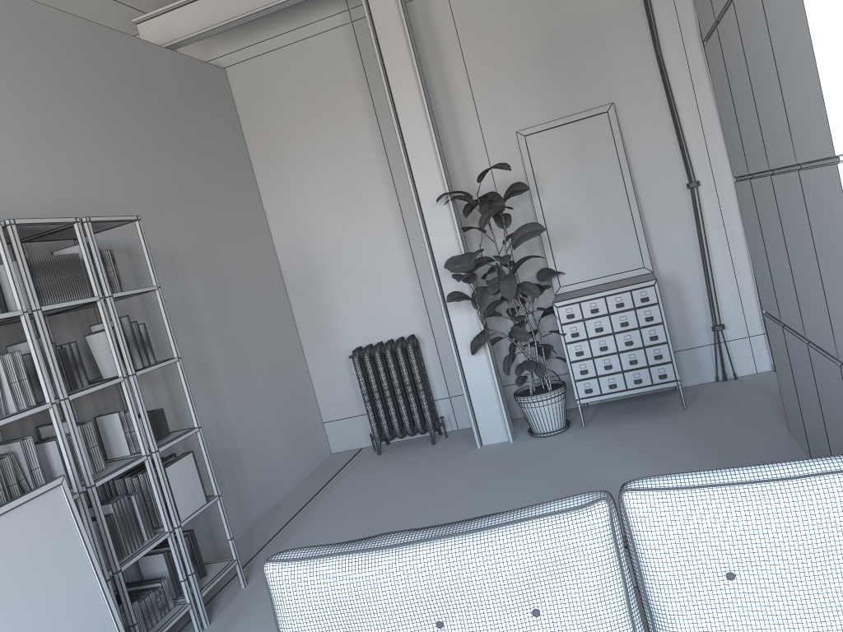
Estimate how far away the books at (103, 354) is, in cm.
389.9
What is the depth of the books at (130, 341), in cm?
396.9
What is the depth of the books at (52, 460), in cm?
348.8
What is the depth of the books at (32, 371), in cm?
349.4
